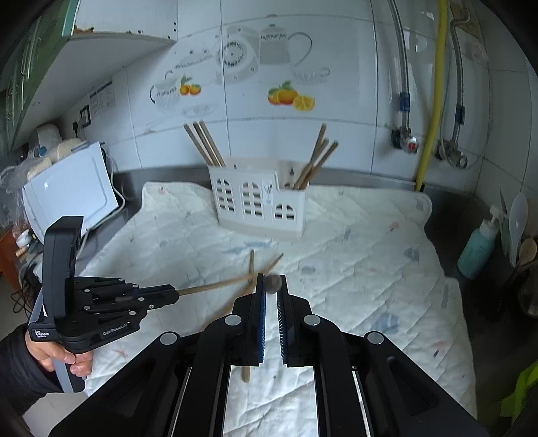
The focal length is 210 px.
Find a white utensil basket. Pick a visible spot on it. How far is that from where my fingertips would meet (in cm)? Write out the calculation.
Where the fingertips would meet: at (270, 285), depth ≈ 12.9 cm
White utensil basket: at (255, 202), depth ≈ 38.5 cm
Forward = object depth - fingertip depth = 38.5 - 12.9 = 25.6 cm
Right of the fingertips ≈ -2.6 cm
Down from the fingertips ≈ -8.5 cm
Distance = √(forward² + right² + down²) = √(25.6² + (-2.6)² + (-8.5)²) = 27.1 cm
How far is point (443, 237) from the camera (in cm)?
38.5
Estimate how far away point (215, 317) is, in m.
0.27
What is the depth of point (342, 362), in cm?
5.4
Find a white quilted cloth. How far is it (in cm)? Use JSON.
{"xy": [365, 264], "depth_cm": 33.8}
